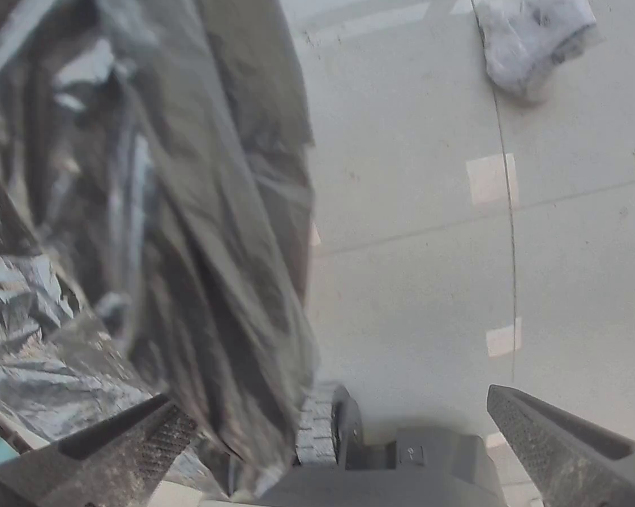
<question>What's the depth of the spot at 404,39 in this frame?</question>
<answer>about 0.240 m</answer>
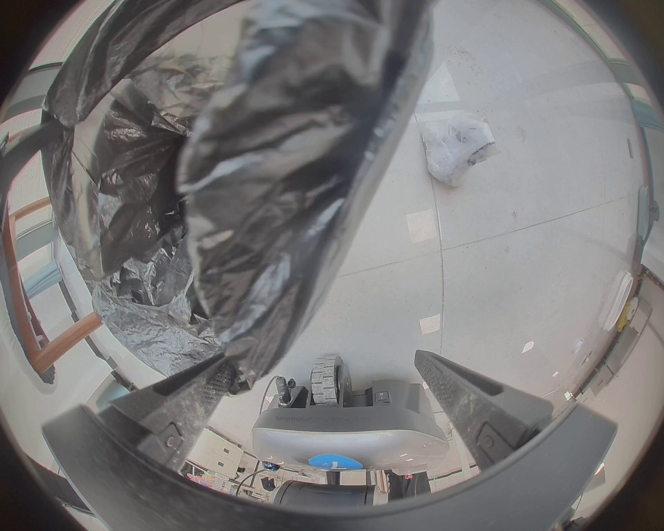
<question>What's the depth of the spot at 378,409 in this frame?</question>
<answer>about 0.277 m</answer>
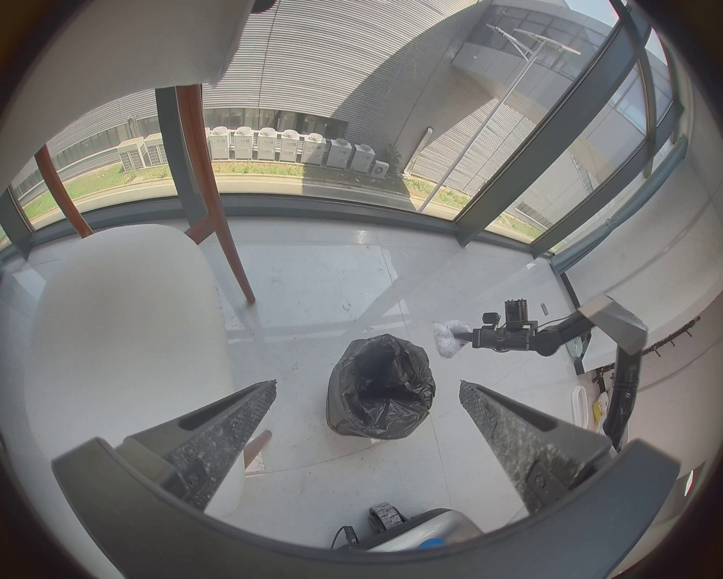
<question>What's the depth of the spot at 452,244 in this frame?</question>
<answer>about 1.236 m</answer>
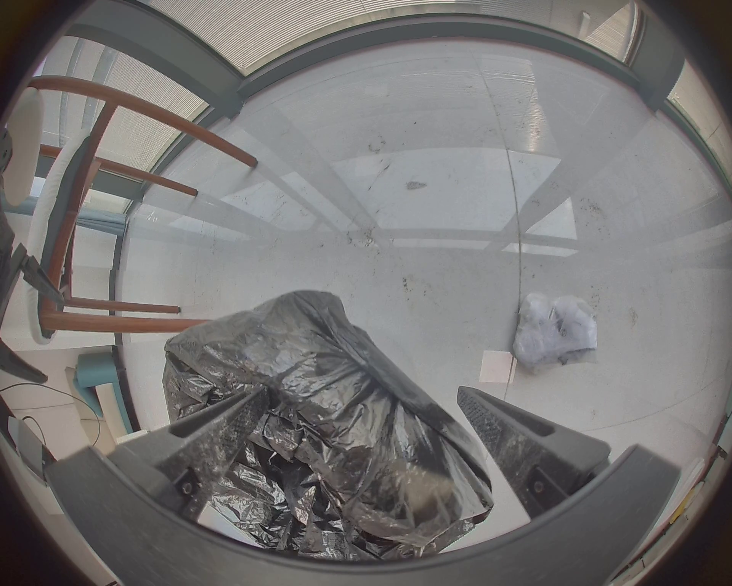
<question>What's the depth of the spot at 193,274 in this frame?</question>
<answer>about 0.501 m</answer>
